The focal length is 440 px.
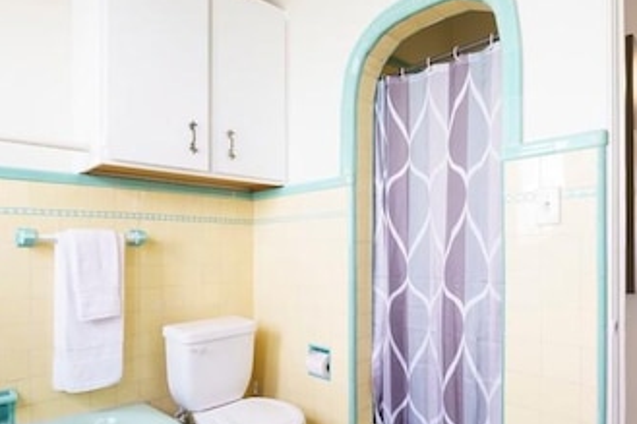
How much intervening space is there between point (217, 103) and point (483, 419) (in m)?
1.70

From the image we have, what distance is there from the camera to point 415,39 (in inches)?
94.6

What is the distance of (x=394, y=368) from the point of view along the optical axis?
76.3 inches

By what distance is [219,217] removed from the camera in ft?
7.43

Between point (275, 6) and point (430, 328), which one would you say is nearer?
point (430, 328)

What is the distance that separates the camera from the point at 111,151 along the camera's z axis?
167 cm

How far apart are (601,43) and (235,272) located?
5.80 ft

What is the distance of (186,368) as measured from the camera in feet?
5.97

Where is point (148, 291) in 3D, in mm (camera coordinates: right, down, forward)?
(-795, 377, 1997)

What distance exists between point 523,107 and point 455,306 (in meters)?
0.78

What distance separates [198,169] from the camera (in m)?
1.89

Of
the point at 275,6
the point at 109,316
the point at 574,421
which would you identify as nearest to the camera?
the point at 574,421

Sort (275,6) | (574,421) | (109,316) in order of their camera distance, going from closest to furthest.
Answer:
1. (574,421)
2. (109,316)
3. (275,6)

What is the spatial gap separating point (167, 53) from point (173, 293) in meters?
1.06

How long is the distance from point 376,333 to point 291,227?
25.8 inches

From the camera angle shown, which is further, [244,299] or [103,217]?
[244,299]

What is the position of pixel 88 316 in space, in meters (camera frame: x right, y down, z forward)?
(-0.92, 0.42, 1.70)

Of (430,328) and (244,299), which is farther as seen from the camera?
(244,299)

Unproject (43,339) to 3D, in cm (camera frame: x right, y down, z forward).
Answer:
(-111, 52, 171)

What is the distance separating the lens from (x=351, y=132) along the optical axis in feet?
6.42

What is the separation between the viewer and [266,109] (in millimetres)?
2153

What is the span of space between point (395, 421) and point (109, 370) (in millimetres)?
1251

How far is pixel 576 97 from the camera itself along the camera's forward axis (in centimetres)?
134
